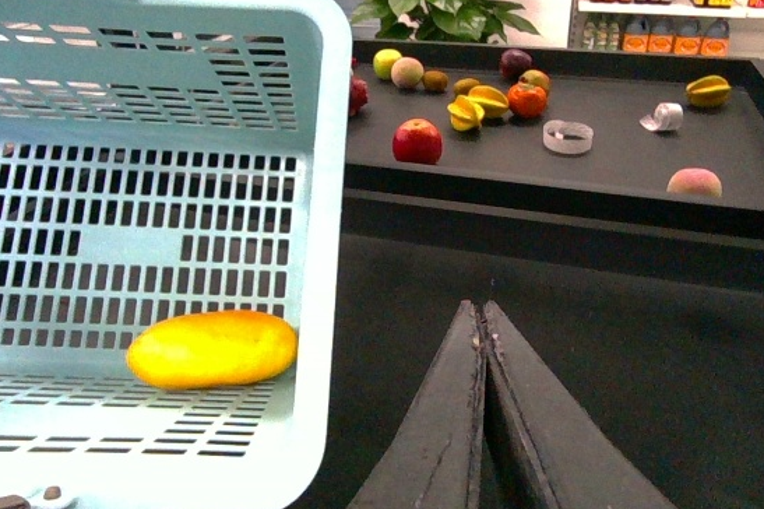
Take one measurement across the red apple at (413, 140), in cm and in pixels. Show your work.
Actual span ≈ 8.8 cm
Edge pixels: (394, 138), (441, 143)
Span in pixels = √((441 - 394)² + (143 - 138)²) = 47 px
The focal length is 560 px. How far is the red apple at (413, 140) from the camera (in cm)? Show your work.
Depth = focal length · actual span / span in pixels = 560 · 8.8 / 47 = 104.9 cm
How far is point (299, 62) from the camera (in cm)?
35.9
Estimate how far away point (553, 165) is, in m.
1.03
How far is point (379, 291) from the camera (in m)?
0.73
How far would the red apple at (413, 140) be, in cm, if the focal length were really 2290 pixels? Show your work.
Depth = focal length · actual span / span in pixels = 2290 · 8.8 / 47 = 428.8 cm
